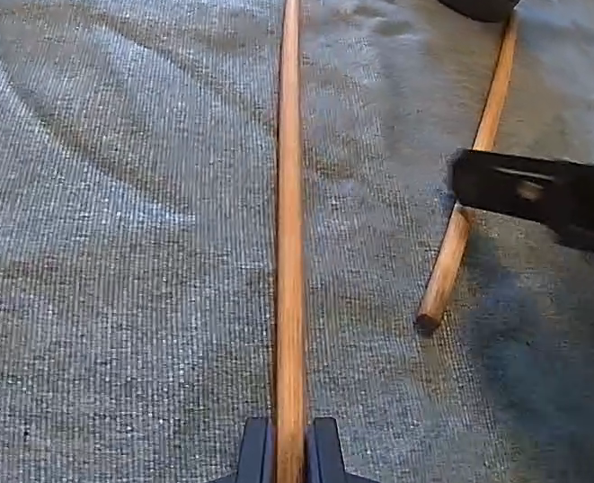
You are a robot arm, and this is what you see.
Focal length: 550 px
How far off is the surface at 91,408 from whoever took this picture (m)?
Roughly 0.115 metres
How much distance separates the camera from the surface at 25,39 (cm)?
Roughly 16.5 centimetres
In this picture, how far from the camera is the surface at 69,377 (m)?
Roughly 0.117 metres
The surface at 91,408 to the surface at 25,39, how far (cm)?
Roughly 12.8 centimetres
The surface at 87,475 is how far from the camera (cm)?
Roughly 10.7 centimetres
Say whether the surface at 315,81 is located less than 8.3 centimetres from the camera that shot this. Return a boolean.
False
